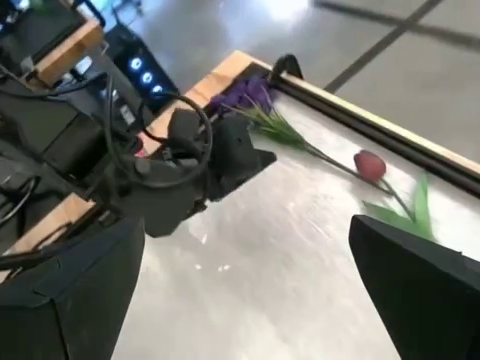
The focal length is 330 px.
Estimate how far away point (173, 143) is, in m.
0.389
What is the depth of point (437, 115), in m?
1.397
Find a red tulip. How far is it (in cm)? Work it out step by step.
Pixel: (369, 163)
Edges: (357, 153), (381, 177)
Span in the image = sqrt((381 - 357)**2 + (177 - 153)**2) = 34 px
Actual span ~ 4.5 cm
Distance = focal length * actual span / span in the image = 330 * 4.5 / 34 = 43.7 cm
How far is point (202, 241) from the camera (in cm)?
52.5
